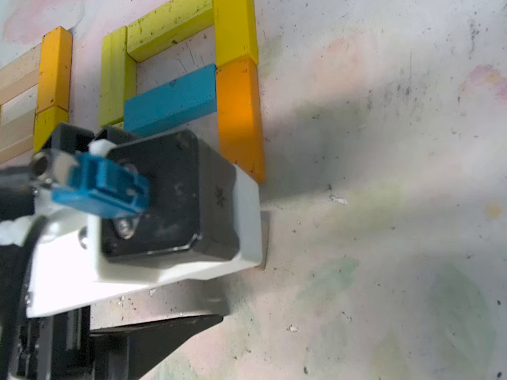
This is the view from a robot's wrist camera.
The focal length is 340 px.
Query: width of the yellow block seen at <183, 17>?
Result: Looks like 0.033 m.
